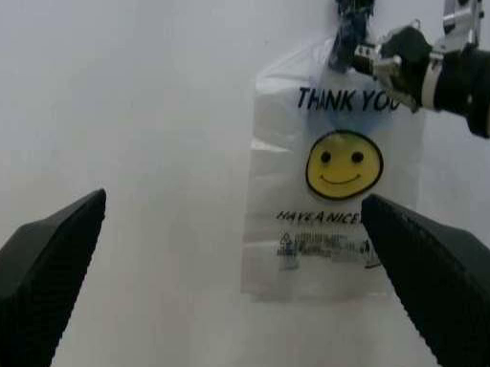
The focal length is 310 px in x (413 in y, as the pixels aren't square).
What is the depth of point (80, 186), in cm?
49.4
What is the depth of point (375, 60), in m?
0.375
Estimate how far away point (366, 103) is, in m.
0.478
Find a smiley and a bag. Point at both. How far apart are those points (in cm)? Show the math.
Smiley: pixel (346, 161), depth ≈ 48.8 cm
Bag: pixel (334, 142), depth ≈ 48.2 cm
Difference across the image ≈ 3.1 cm
Depth difference = 48.8 - 48.2 = 0.6 cm
Total distance = sqrt(difference across the image^2 + depth difference^2) = sqrt(3.1^2 + 0.6^2) = 3.2 cm
